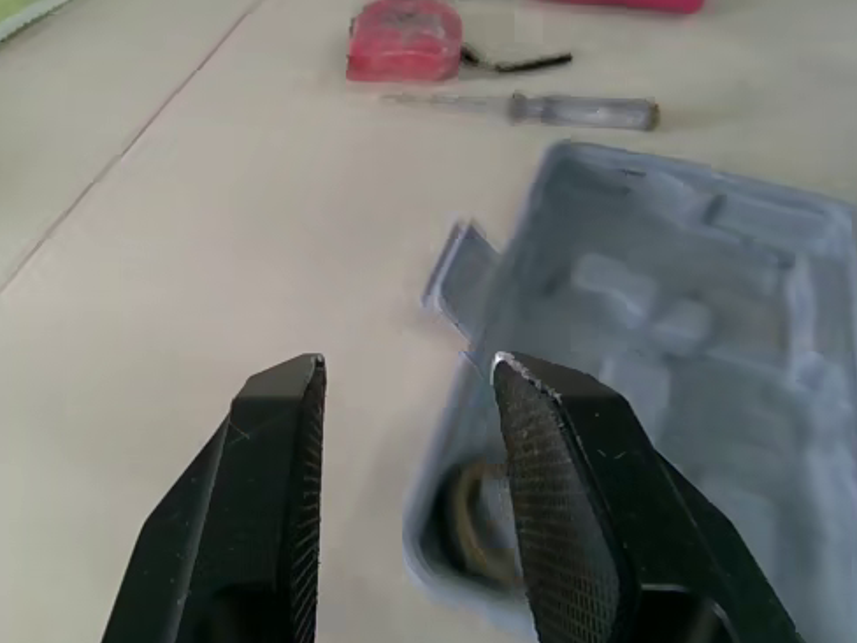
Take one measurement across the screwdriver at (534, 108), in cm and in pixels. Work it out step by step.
True size: about 12.5 cm
Opposite edges: (390, 100), (657, 115)
Size in pixels = sqrt((657 - 390)^2 + (115 - 100)^2) = 267 px
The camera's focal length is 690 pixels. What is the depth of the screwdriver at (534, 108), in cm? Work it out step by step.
Depth = focal length * true size / size in pixels = 690 * 12.5 / 267 = 32.3 cm
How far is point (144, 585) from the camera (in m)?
0.06
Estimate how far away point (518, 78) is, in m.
0.35
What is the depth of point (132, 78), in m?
0.36
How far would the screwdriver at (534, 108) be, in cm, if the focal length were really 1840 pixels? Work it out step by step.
Depth = focal length * true size / size in pixels = 1840 * 12.5 / 267 = 86.1 cm
